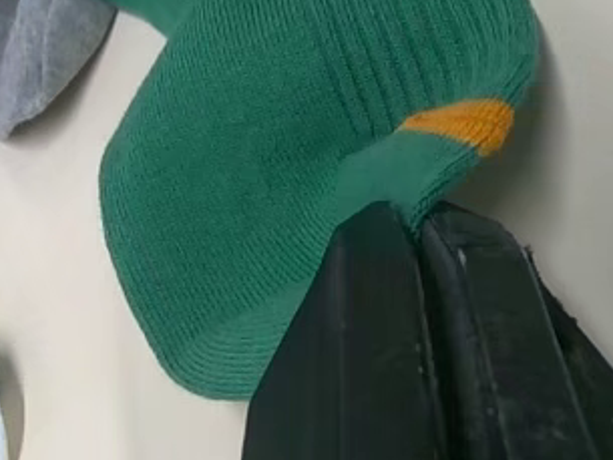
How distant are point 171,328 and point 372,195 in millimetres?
48

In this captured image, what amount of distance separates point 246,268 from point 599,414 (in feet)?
0.248

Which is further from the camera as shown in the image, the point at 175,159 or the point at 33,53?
the point at 33,53

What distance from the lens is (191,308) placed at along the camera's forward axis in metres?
0.135

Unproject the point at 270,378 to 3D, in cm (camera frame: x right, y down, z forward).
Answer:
(-0.3, 1.3, 7.0)

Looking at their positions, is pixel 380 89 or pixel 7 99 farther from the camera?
pixel 7 99

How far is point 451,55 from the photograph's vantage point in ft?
0.386

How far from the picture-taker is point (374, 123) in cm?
12.3

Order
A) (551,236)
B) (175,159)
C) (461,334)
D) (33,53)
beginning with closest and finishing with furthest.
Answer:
1. (461,334)
2. (551,236)
3. (175,159)
4. (33,53)

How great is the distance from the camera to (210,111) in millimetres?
136

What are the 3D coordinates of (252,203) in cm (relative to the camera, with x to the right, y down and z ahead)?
(-0.9, -0.5, 13.2)

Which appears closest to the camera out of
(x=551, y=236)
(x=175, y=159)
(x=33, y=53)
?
(x=551, y=236)

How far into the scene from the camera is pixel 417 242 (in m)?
0.088

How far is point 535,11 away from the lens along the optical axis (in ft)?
0.402

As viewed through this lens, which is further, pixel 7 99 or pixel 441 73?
pixel 7 99

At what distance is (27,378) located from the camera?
19.9 centimetres

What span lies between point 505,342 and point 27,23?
7.86 inches

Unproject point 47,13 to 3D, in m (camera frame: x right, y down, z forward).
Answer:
(-0.074, -0.062, 0.223)

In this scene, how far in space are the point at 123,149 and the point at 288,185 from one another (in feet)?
0.108

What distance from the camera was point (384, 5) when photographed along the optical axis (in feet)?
0.414

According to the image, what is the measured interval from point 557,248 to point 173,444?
0.083 metres

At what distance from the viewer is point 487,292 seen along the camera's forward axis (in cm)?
7.1

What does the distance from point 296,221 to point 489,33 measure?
4.2cm
